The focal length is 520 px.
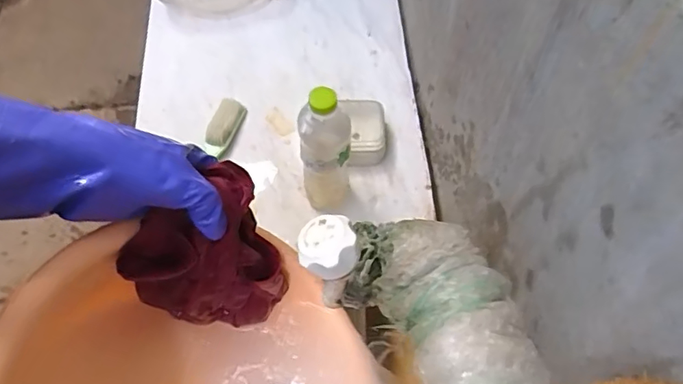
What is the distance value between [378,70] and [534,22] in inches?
21.72

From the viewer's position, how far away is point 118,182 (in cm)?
36.4

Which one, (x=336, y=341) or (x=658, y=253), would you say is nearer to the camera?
(x=658, y=253)

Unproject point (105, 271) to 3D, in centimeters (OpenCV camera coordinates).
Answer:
(-21.6, 7.3, 47.6)

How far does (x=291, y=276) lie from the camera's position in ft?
1.79

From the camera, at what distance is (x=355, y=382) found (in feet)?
1.70

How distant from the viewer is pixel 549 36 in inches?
12.39

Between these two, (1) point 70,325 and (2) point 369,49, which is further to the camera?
(2) point 369,49

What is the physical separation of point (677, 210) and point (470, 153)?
0.33 m

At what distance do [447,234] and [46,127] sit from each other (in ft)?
0.92

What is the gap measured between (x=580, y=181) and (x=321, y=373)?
13.05 inches

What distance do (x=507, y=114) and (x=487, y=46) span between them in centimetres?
7.2

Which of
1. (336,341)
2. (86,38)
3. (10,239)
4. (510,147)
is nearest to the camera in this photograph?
(510,147)

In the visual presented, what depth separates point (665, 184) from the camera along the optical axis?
0.707 feet

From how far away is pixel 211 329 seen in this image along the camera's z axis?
0.52 metres

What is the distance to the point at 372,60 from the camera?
35.16 inches

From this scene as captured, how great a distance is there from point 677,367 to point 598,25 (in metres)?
0.16

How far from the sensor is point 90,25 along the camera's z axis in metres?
1.50

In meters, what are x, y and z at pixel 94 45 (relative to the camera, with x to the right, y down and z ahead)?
(-0.709, -0.421, 1.501)

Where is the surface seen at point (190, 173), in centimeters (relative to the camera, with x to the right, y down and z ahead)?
(-11.4, -1.4, 39.5)

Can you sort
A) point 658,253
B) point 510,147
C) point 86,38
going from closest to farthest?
point 658,253 < point 510,147 < point 86,38

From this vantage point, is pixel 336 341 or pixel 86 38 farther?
pixel 86 38

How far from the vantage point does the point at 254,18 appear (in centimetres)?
94.2
